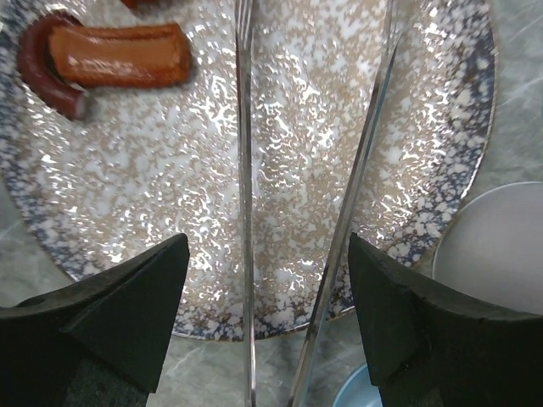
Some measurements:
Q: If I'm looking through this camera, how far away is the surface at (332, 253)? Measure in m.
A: Approximately 0.186 m.
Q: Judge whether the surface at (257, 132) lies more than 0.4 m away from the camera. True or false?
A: False.
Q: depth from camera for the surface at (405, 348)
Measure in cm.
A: Approximately 8.0 cm.
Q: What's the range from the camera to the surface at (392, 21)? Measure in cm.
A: Approximately 18.0 cm.
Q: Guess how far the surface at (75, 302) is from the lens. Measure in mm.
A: Approximately 73 mm.
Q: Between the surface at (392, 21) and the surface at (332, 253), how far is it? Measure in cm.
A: Approximately 13.1 cm.
